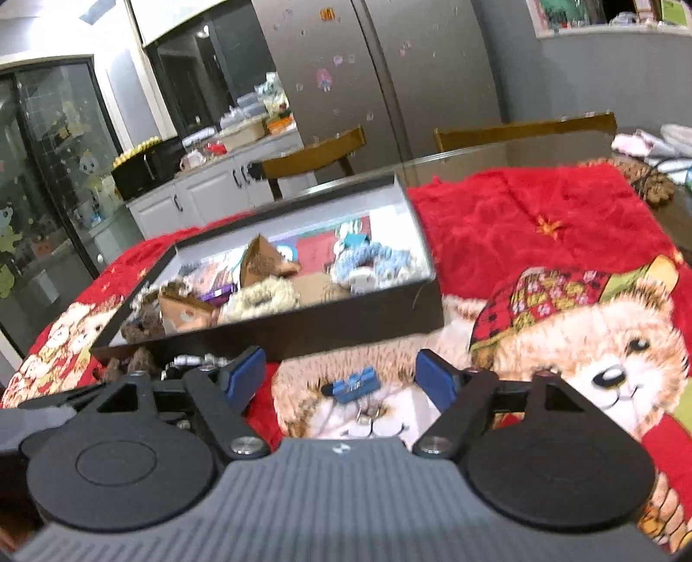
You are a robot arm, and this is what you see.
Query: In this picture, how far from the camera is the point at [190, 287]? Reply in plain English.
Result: 35.0 cm, roughly.
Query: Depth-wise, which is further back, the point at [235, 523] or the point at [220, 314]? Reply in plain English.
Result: The point at [220, 314] is more distant.
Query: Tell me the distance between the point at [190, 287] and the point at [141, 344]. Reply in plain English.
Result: Looks like 13.8 cm.
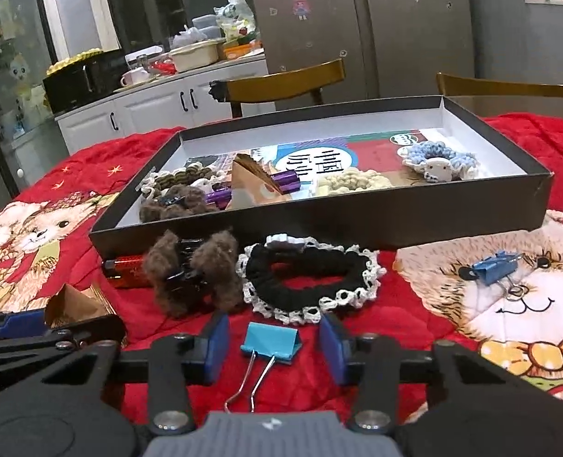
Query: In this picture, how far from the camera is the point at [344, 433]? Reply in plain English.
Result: 5.2 cm, roughly.
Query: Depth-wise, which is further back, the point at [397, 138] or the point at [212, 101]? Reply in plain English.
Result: The point at [212, 101] is more distant.
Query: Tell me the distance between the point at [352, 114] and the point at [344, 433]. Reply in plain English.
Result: Looks like 36.3 cm.
